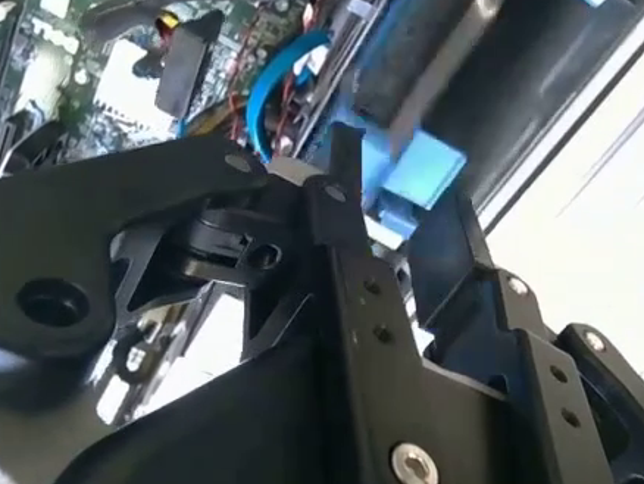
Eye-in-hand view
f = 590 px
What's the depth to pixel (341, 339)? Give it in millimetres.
80 mm
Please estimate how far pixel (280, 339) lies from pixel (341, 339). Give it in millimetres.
24 mm
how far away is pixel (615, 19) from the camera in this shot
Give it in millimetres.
179 mm
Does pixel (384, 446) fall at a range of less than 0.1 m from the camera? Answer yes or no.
Yes
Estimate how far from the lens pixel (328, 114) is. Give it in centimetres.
20.7 cm
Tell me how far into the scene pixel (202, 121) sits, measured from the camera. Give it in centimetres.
29.6 cm
